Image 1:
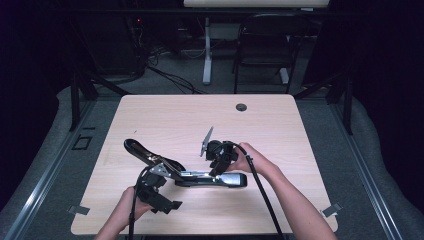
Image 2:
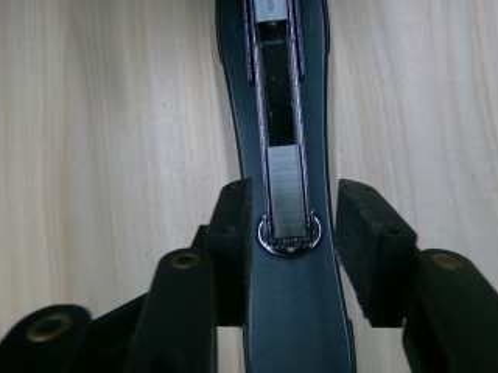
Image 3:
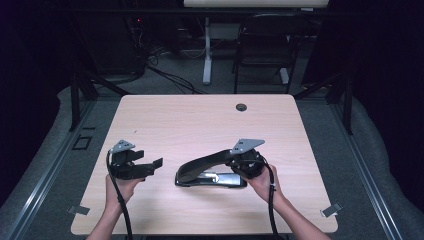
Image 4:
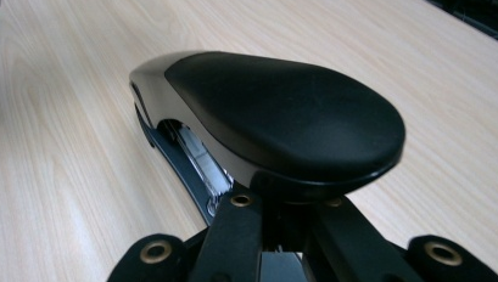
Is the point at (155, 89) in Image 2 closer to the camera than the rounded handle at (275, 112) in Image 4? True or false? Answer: false
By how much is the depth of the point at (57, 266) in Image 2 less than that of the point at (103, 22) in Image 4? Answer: 158 mm
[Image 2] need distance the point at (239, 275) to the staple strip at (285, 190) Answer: 55 mm
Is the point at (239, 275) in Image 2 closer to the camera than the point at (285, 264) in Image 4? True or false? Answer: true
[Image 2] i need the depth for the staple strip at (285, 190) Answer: 124 mm
